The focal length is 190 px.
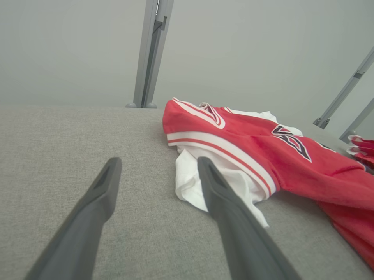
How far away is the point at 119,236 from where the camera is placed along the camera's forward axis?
0.148 m

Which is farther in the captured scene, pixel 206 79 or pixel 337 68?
pixel 337 68

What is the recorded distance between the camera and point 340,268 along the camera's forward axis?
7.73 inches

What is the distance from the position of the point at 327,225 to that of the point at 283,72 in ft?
2.414

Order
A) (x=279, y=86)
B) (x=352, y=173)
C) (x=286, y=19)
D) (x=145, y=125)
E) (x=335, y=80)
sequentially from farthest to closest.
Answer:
(x=335, y=80) > (x=279, y=86) > (x=286, y=19) > (x=145, y=125) > (x=352, y=173)

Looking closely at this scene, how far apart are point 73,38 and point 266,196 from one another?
0.550 metres

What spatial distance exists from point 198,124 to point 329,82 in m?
1.030

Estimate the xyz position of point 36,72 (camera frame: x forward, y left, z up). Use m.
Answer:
(0.461, 0.404, 0.183)

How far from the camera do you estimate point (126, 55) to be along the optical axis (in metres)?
0.537

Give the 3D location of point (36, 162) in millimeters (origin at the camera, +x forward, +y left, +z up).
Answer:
(178, 153, -23)

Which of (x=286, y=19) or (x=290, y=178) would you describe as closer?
(x=290, y=178)

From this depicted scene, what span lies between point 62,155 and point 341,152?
506mm

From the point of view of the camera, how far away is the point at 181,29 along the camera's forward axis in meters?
0.567

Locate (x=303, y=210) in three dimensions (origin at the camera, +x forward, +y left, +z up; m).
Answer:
(0.239, -0.134, -0.081)

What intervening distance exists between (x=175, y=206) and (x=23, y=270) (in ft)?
0.407

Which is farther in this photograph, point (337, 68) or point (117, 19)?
point (337, 68)

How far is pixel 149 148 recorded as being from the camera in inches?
9.84

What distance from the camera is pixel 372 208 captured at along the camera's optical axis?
19.9cm

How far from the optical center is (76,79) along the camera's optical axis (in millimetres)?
516

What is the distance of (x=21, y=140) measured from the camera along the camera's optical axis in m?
0.198

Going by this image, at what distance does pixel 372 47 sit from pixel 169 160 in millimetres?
1181

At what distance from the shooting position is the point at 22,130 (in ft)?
0.698

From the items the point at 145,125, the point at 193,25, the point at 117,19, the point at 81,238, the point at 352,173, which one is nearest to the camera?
the point at 81,238
